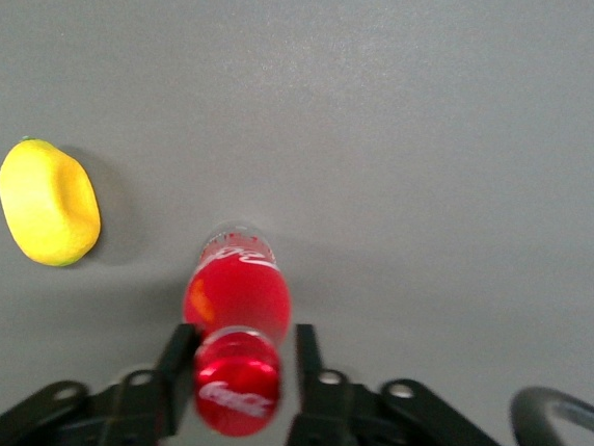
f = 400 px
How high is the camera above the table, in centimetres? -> 29.3cm
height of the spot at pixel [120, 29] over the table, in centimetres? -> 0.0cm
